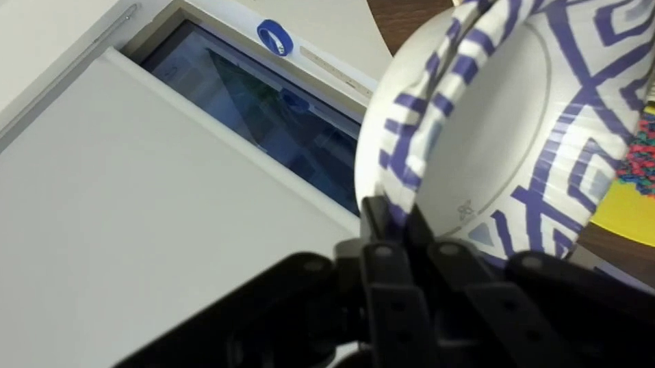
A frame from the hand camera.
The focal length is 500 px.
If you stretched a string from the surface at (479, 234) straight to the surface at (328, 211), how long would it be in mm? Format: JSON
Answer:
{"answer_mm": 989}
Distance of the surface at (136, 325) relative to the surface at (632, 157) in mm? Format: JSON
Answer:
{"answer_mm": 1010}
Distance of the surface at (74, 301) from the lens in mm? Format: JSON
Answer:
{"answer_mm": 1117}
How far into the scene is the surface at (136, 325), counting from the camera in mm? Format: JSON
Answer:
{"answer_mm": 1109}
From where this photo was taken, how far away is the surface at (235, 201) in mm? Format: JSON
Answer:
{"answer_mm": 1199}
